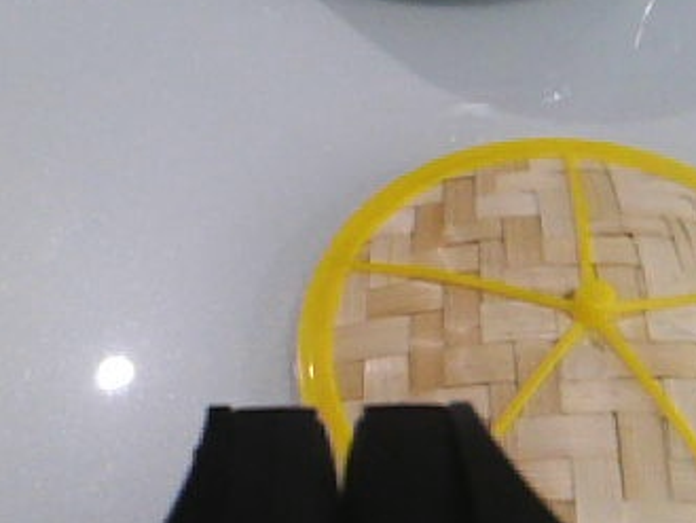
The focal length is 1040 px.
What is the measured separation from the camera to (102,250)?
1.494 ft

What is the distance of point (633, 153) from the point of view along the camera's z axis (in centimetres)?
46.6

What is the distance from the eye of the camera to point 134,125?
501mm

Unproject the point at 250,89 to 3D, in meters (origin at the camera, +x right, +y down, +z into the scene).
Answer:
(-0.049, -0.086, 0.517)

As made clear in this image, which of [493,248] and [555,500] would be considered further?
[493,248]

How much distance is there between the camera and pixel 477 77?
52.4 cm

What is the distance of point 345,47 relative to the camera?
1.759ft

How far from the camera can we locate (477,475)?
0.10 m

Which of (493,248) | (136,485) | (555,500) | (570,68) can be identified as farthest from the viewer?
(570,68)

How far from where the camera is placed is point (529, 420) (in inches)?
14.61

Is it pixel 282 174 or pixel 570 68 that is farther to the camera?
pixel 570 68

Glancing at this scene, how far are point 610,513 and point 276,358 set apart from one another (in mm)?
142

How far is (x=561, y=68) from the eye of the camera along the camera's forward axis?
0.53 meters

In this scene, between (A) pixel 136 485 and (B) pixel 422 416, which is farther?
(A) pixel 136 485

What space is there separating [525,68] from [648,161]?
9.6 cm

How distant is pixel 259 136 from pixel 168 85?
59 mm

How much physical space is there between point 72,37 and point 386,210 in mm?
210

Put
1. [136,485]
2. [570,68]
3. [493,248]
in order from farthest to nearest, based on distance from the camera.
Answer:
[570,68] → [493,248] → [136,485]

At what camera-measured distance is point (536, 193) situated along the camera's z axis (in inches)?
17.37

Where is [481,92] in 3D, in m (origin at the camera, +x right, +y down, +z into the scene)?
(0.067, -0.085, 0.518)

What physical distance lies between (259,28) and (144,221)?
0.14m

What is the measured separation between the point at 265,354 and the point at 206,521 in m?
0.33

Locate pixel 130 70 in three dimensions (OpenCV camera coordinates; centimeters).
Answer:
(-11.1, -9.7, 52.5)
